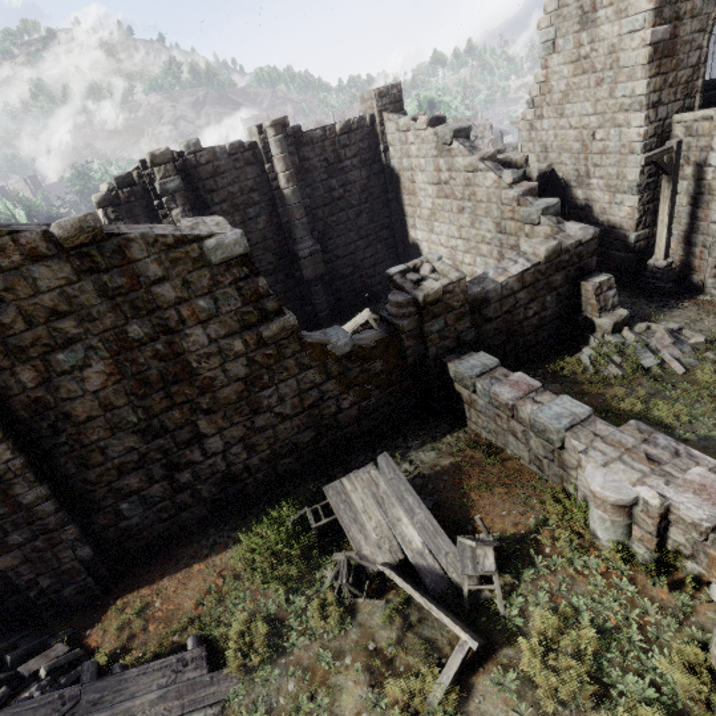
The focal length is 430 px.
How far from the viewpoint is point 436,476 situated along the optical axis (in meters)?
9.30

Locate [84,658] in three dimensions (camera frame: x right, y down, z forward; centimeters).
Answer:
(-474, 517, 741)

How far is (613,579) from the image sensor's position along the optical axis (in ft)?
21.7

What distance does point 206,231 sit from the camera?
24.2 ft

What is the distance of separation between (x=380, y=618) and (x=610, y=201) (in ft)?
50.1

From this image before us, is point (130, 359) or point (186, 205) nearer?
point (130, 359)

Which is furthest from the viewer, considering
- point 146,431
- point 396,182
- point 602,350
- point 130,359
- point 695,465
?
point 396,182

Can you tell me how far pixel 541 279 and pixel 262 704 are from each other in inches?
422

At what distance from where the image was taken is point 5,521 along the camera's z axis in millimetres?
7258

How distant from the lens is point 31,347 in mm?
6782

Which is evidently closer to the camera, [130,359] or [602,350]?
[130,359]

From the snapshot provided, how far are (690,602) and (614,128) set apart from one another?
13.9m

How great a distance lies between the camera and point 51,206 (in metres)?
40.4

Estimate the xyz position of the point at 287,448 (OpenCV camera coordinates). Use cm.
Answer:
(-164, 205, 983)

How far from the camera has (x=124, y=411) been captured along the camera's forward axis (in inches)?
309

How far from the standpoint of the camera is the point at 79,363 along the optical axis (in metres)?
7.19

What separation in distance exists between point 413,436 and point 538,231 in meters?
7.07

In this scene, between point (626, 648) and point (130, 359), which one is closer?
point (626, 648)

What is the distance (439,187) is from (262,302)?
10.2 metres

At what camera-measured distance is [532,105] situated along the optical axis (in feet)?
54.7

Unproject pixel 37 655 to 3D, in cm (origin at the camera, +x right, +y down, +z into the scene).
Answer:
(-565, 522, 752)

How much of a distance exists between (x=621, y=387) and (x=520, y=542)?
5275 mm

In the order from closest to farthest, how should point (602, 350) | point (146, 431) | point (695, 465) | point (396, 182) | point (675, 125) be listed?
point (695, 465), point (146, 431), point (602, 350), point (675, 125), point (396, 182)
